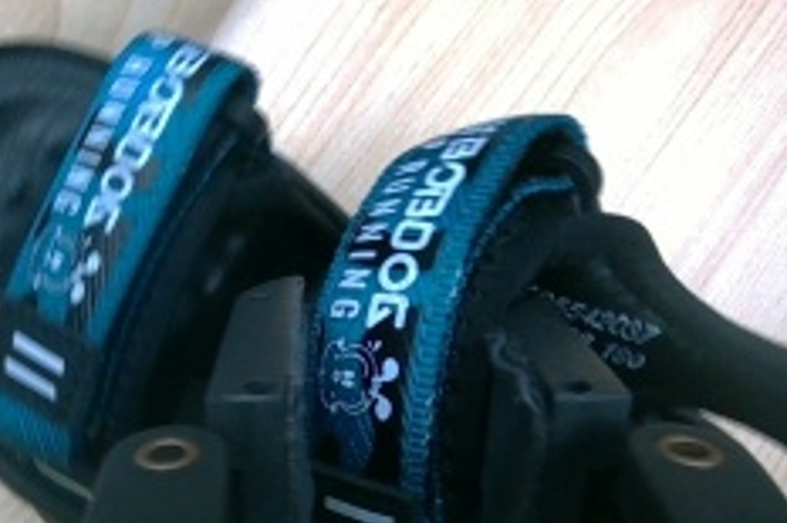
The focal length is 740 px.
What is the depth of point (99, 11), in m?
0.166
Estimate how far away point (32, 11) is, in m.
0.165
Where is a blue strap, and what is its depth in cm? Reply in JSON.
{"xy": [113, 210], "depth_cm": 10.5}
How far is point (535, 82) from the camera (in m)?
0.174
